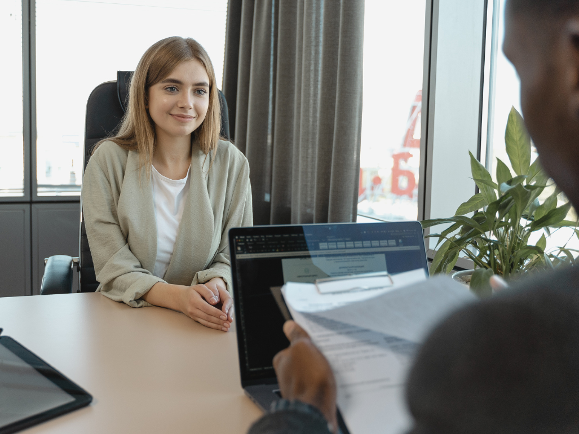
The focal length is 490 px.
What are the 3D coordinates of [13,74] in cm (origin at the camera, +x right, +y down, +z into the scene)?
(-154, -80, 270)

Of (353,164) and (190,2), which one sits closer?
(353,164)

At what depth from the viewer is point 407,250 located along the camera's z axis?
2.61 ft

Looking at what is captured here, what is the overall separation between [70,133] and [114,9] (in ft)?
2.53

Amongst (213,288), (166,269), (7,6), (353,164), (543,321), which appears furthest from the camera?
(7,6)

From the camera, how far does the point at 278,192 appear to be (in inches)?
90.9

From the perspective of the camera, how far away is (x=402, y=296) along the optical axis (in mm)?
460

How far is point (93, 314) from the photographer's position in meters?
1.08

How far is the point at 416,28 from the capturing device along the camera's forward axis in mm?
1888

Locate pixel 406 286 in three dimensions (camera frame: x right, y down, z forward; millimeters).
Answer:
(109, 64, 460)

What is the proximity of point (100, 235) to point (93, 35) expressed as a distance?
196cm

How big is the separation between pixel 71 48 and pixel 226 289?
220cm

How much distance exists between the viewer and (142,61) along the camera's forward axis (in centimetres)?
148

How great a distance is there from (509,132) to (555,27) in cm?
86

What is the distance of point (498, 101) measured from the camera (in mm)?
1671

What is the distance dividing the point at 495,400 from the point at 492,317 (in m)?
0.05

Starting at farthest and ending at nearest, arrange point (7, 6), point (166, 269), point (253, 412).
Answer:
point (7, 6) > point (166, 269) > point (253, 412)

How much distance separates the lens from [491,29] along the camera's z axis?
5.49 ft

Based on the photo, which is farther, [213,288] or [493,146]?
[493,146]

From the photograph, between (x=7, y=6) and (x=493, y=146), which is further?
(x=7, y=6)

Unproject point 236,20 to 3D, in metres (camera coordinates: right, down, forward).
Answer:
(-0.30, -1.13, 2.81)

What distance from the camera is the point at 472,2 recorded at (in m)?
1.68

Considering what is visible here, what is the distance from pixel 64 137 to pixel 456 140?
219cm
